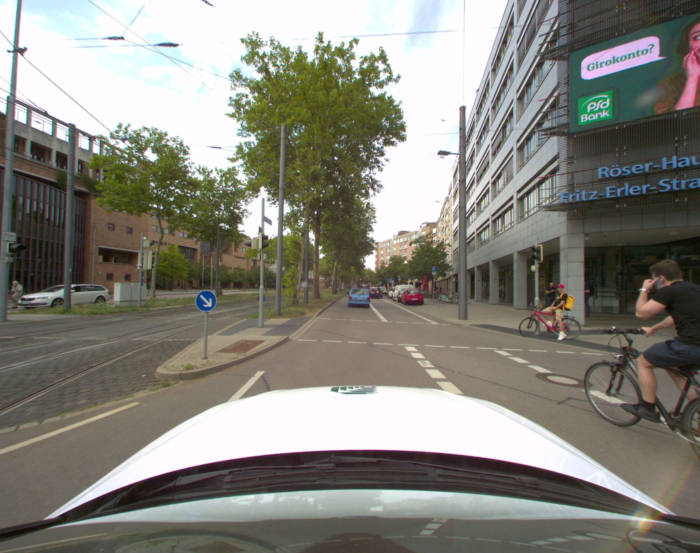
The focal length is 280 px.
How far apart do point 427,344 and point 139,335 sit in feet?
29.4

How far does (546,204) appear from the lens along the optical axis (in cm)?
1392

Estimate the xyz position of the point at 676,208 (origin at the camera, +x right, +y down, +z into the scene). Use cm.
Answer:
(1220, -251, 1050)

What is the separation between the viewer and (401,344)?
25.1 ft

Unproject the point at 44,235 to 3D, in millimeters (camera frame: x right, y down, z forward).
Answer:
(-31733, -4228, 29144)

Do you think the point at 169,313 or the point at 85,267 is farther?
the point at 85,267

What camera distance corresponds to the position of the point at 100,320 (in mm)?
12379

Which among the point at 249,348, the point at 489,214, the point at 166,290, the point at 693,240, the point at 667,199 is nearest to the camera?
the point at 249,348

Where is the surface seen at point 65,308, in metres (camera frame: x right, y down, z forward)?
(-16.06, 1.80, 15.78)

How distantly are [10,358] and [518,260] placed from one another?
2171cm

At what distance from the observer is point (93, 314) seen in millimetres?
13535

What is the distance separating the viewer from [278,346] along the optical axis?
696 cm

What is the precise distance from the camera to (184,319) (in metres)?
12.8

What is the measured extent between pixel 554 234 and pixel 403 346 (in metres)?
10.7

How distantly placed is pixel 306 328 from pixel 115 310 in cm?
1278

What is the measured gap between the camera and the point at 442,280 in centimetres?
6999

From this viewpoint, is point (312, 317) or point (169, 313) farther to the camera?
point (169, 313)

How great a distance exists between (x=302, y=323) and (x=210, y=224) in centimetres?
2297

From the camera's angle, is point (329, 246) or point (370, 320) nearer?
point (370, 320)

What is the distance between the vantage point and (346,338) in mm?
8301

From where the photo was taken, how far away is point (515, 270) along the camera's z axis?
18.2 meters

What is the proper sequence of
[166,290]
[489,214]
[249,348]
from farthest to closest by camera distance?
[166,290] > [489,214] > [249,348]

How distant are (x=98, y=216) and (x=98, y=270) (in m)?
6.84
